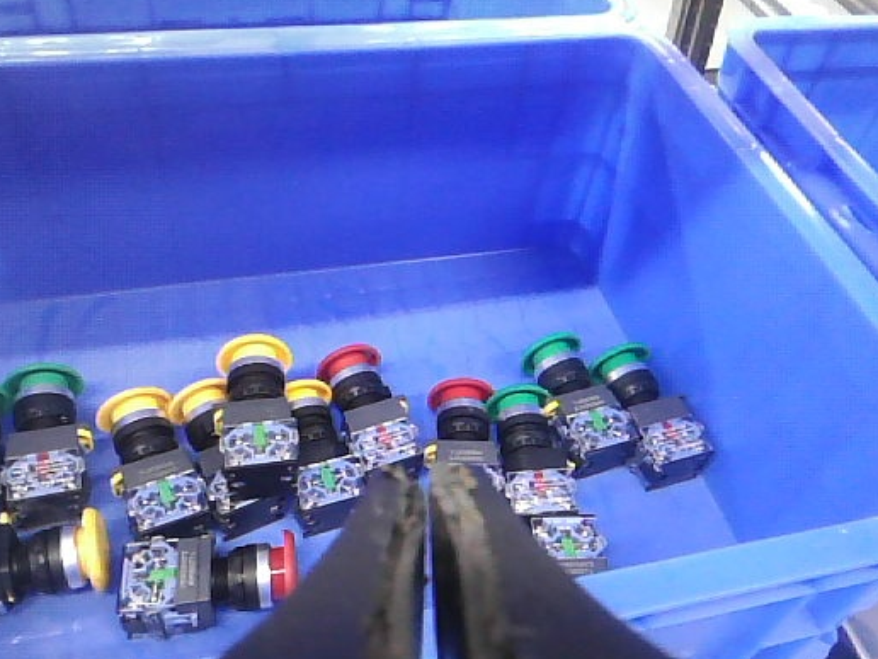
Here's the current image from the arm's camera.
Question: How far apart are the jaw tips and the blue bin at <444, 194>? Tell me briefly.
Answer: The separation between the fingertips and the blue bin at <444, 194> measures 42.4 centimetres.

